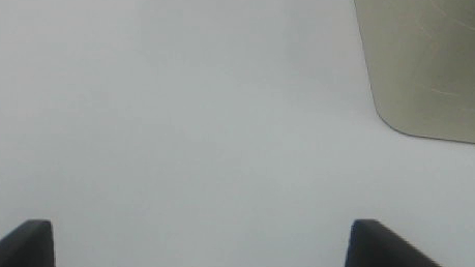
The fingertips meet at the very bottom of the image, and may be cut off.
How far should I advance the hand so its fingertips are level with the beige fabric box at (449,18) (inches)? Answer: Around 9 inches forward.
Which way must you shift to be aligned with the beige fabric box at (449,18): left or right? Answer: Easy: right.
